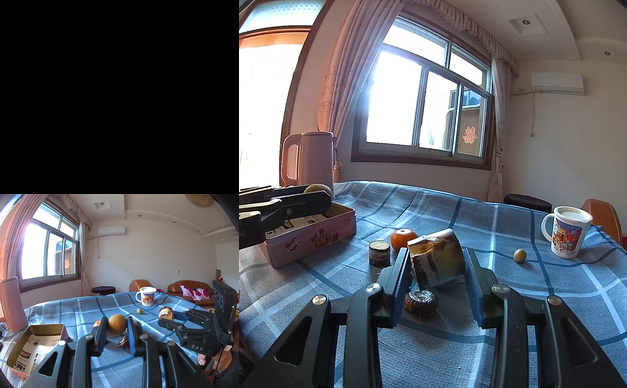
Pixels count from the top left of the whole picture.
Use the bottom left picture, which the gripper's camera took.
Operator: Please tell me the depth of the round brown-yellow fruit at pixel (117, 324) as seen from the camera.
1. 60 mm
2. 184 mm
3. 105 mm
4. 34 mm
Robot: 3.
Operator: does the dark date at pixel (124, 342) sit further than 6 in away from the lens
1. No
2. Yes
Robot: 2.
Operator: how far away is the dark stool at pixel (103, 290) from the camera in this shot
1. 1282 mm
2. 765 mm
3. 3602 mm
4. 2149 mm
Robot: 4.
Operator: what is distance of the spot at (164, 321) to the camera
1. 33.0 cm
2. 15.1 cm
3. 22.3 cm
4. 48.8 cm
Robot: 2.
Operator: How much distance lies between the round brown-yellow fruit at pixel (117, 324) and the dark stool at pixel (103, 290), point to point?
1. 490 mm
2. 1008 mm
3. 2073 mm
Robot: 3.
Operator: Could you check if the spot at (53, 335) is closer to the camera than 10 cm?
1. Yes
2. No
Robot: 2.
